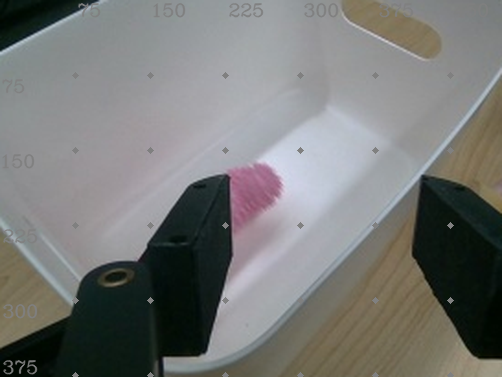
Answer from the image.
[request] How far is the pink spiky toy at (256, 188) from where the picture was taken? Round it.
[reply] 28 centimeters.
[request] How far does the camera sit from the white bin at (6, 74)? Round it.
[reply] 20 centimeters.
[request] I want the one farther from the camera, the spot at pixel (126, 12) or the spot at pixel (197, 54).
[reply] The spot at pixel (197, 54).
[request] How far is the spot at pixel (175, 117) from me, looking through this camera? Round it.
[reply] 30 centimeters.
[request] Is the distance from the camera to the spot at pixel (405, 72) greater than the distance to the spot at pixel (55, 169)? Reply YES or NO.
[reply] YES.
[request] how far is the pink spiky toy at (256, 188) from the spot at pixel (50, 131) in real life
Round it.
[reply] 13 centimeters.
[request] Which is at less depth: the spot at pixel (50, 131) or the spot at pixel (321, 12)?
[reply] The spot at pixel (50, 131).
